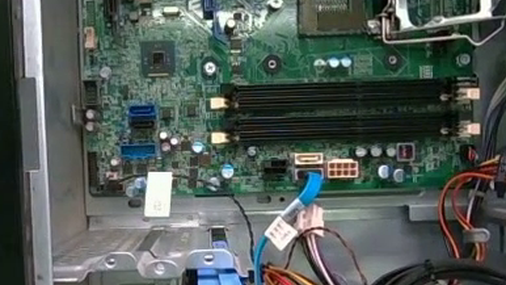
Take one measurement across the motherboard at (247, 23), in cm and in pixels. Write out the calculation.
Physical span ≈ 23.6 cm
Edge pixels: (80, 26), (468, 21)
Apparent span = √((468 − 80)² + (26 − 21)²) = 388 px
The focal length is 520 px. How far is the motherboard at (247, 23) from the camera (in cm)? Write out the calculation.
Depth = focal length × physical span / apparent span = 520 × 23.6 / 388 = 31.6 cm
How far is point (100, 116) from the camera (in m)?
0.329
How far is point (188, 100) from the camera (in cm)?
33.0
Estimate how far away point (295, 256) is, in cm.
33.9
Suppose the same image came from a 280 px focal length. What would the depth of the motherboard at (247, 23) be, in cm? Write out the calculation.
Depth = focal length × physical span / apparent span = 280 × 23.6 / 388 = 17.0 cm
